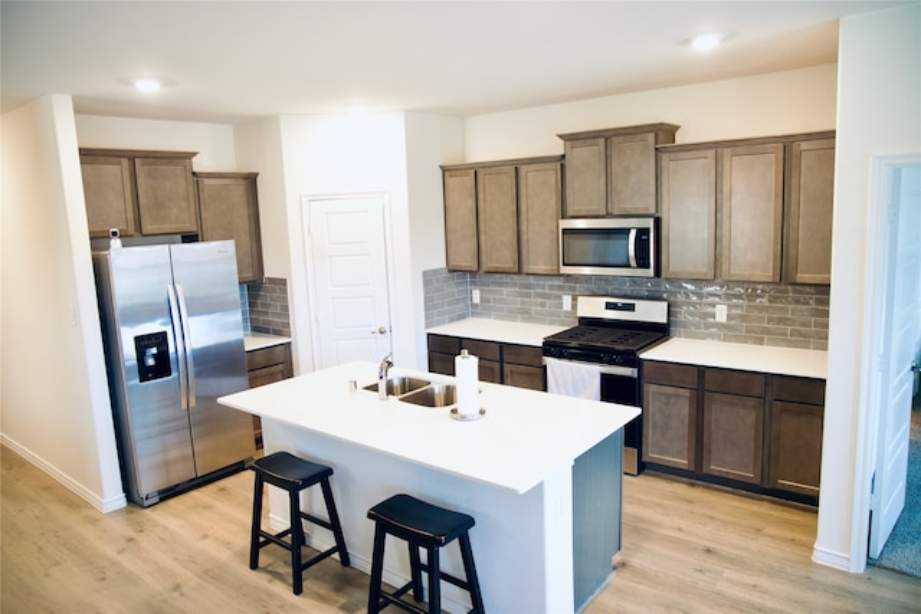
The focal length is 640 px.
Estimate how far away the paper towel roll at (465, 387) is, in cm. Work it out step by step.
Endpoints: (465, 349), (468, 418)
Physical span ≈ 32.1 cm
Span in the image = sqrt((468 - 465)^2 + (418 - 349)^2) = 69 px
Distance = focal length * physical span / span in the image = 640 * 32.1 / 69 = 297.7 cm
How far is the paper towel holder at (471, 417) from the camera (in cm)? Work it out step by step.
Endpoints: (449, 414), (485, 414)
Physical span ≈ 16.6 cm
Span in the image = 485 - 449 = 36 px
Distance = focal length * physical span / span in the image = 640 * 16.6 / 36 = 295.1 cm
